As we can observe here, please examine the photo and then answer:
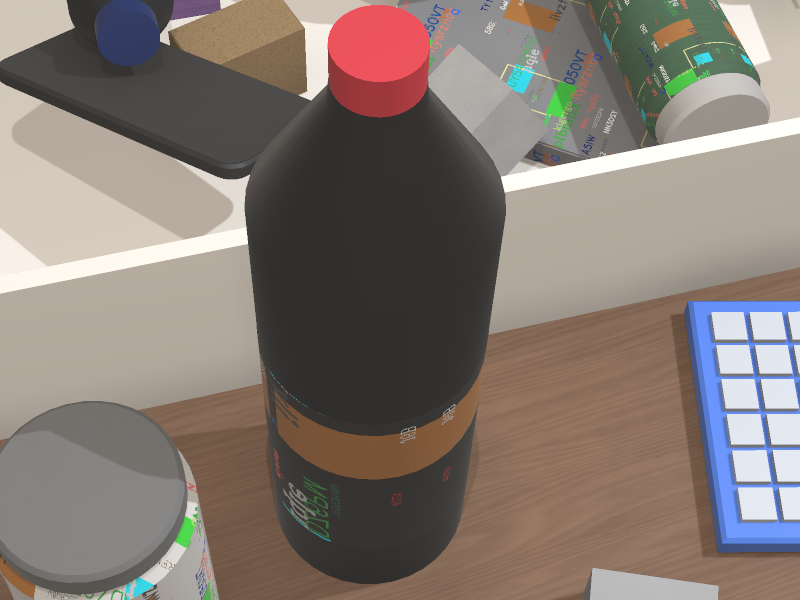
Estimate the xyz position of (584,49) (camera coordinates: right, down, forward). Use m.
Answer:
(0.102, -0.138, 0.828)

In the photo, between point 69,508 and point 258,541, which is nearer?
point 69,508

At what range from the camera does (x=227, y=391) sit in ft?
2.392

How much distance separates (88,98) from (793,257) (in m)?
0.361

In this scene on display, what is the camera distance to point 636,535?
69.4cm

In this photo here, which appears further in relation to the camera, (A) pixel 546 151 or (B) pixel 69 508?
(A) pixel 546 151

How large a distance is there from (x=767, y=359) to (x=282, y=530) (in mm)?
247

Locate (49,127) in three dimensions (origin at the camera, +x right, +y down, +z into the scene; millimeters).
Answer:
(-189, -93, 809)

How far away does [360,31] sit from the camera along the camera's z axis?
441mm

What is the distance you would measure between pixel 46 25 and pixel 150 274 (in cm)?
27.8

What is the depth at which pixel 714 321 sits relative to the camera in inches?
29.04

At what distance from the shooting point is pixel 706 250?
736mm

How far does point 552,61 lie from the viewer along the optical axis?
822mm

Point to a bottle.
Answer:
[373, 304]

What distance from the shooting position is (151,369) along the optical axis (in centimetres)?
69.4

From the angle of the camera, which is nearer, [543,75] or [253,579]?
[253,579]

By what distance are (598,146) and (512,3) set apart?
0.109m

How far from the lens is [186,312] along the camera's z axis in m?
0.662
